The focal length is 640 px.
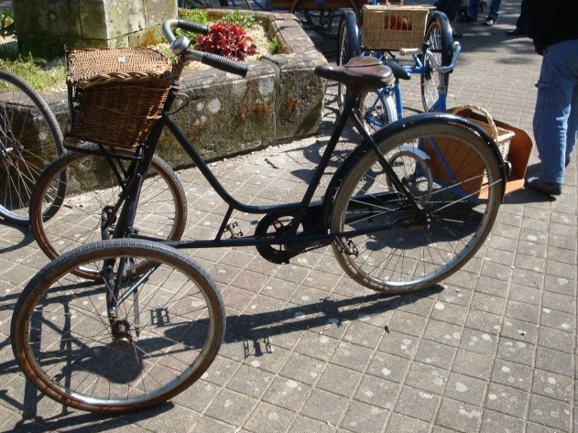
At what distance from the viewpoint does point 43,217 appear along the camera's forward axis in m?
3.79

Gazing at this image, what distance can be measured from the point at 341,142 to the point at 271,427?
322cm

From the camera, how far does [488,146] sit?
3.38m

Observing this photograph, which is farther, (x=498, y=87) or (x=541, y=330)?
(x=498, y=87)

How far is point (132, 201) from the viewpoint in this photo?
2.88 metres

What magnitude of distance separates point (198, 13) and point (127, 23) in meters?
1.55

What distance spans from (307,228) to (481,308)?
110cm

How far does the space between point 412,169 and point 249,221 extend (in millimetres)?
1404

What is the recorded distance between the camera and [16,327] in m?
2.50

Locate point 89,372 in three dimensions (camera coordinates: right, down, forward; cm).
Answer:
(-95, 74, 303)

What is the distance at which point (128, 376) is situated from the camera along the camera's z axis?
301cm

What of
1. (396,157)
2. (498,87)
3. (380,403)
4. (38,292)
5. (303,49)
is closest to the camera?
(38,292)

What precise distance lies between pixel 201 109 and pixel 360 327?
92.1 inches

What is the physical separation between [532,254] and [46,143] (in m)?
3.26

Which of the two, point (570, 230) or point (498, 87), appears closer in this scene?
point (570, 230)

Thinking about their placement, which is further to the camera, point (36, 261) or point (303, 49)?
point (303, 49)

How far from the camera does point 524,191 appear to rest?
4985 mm

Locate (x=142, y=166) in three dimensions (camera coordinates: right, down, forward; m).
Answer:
(-0.66, -0.23, 2.89)

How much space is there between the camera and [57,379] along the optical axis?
2971 mm

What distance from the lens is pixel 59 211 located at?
4.36 metres

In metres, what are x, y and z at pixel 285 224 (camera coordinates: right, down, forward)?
(-0.02, 0.04, 3.27)

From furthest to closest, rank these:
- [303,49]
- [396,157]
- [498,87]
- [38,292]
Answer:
[498,87] → [303,49] → [396,157] → [38,292]

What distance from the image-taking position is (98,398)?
2824mm
